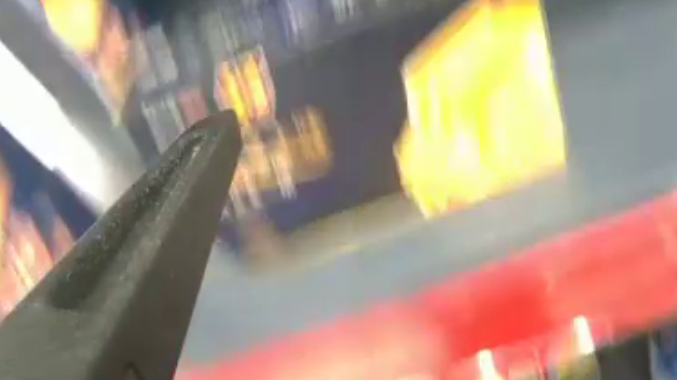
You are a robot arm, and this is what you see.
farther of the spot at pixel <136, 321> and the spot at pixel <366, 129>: the spot at pixel <366, 129>
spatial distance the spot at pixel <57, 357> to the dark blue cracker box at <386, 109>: 16.4cm
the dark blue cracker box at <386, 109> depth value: 22.4cm
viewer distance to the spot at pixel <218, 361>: 25.5cm
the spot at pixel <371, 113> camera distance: 22.4cm
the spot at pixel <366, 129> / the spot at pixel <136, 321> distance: 15.5cm
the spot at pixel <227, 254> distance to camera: 28.3cm
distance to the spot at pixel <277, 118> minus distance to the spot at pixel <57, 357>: 14.7cm
